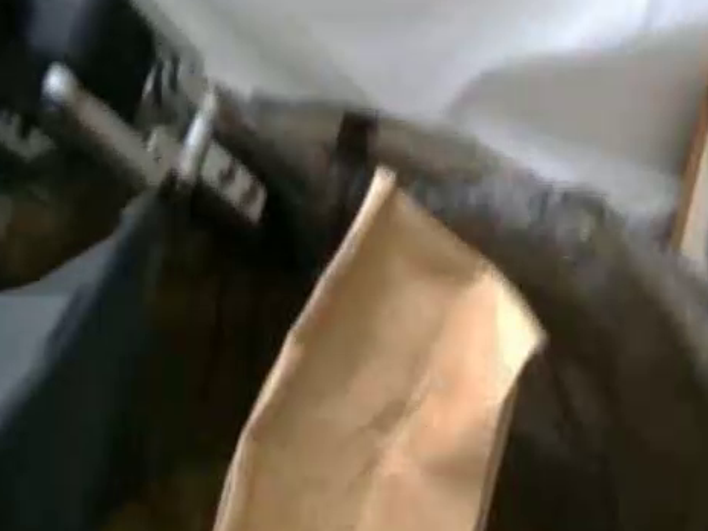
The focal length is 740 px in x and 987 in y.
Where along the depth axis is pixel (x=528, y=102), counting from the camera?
The distance between the camera and pixel (x=528, y=102) comes out to 0.61 m.
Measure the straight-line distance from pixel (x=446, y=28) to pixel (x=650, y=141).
The real-world distance between pixel (x=446, y=28) and pixel (x=650, y=141) is approximately 0.22 m.
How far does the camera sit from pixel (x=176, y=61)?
Pixel (x=176, y=61) lies at roughly 0.24 m from the camera.
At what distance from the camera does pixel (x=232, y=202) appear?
From where the picture was taken, pixel (x=232, y=202) is about 0.26 m away.
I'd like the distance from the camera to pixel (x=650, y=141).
Pixel (x=650, y=141) sits 0.66 m from the camera.
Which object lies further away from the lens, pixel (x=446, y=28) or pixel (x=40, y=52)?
Comparing pixel (x=446, y=28) with pixel (x=40, y=52), the object at greater depth is pixel (x=446, y=28).
